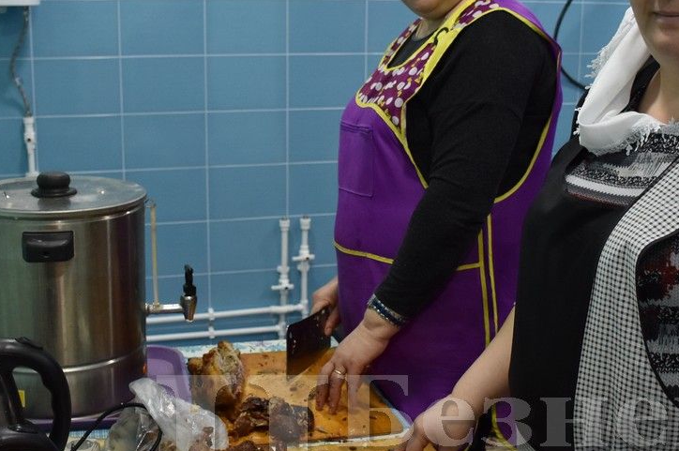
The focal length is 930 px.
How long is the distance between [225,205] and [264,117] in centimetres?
32

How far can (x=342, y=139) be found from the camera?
1.89 m

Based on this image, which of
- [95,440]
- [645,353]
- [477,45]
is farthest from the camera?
[477,45]

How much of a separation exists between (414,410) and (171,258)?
1615 mm

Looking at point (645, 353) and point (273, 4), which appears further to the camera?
point (273, 4)

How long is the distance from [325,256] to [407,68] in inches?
64.0

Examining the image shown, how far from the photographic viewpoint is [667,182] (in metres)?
1.04

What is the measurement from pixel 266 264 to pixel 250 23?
0.82 m

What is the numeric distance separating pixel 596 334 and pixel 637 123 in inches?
10.2

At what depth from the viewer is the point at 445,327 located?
1.70 m

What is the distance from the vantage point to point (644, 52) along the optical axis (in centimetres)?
123

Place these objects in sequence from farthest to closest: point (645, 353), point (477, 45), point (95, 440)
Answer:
point (477, 45) > point (95, 440) > point (645, 353)

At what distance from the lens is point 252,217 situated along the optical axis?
3.17 meters

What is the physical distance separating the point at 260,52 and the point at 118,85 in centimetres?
47

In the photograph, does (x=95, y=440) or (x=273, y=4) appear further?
(x=273, y=4)

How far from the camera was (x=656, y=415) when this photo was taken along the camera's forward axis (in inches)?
41.8

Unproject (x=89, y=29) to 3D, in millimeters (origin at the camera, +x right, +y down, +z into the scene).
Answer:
(-773, -606, 2888)

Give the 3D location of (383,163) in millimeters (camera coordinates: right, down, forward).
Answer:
(82, -117, 1758)

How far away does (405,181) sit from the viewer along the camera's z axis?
5.68 ft

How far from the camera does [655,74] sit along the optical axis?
1225 mm

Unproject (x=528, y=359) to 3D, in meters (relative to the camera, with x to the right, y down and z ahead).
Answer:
(0.25, 0.18, 1.22)

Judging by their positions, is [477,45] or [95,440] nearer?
[95,440]

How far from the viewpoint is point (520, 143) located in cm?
172
